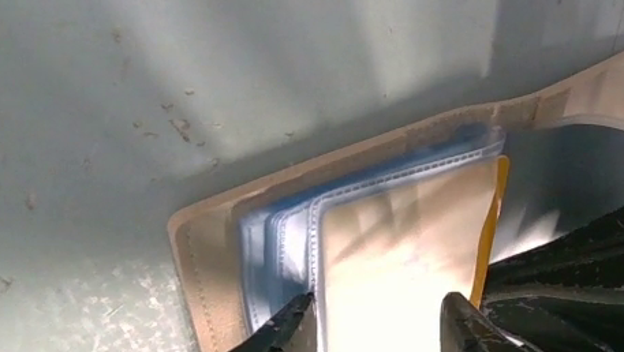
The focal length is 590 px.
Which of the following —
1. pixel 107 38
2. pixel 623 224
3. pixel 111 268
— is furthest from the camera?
pixel 623 224

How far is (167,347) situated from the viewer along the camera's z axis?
0.470 ft

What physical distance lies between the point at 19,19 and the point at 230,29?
1.28 inches

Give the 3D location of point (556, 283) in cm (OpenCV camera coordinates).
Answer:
(6.9, 3.0, 15.7)

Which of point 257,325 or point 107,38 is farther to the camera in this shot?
point 257,325

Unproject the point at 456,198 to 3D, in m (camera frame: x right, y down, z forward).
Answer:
(0.038, 0.006, 0.152)

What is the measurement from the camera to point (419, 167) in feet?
0.48

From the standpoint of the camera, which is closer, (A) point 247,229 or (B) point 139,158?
(B) point 139,158

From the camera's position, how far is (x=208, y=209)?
0.13m

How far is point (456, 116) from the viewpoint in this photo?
5.91 inches

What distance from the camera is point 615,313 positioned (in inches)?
5.96

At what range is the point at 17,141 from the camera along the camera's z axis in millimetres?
100

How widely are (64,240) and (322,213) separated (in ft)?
0.18

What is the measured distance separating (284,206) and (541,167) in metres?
0.09

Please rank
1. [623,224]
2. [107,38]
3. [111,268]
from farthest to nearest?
[623,224], [111,268], [107,38]

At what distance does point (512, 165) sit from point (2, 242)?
12.9 cm

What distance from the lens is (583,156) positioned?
17.3 centimetres

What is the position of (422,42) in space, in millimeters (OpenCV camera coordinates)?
(25, -30, 133)

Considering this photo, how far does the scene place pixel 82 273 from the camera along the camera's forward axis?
4.72 inches

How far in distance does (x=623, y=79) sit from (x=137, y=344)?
0.17 meters

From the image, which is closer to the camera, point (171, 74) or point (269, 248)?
point (171, 74)

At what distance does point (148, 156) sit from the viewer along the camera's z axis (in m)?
0.11

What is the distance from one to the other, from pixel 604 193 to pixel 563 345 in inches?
2.05
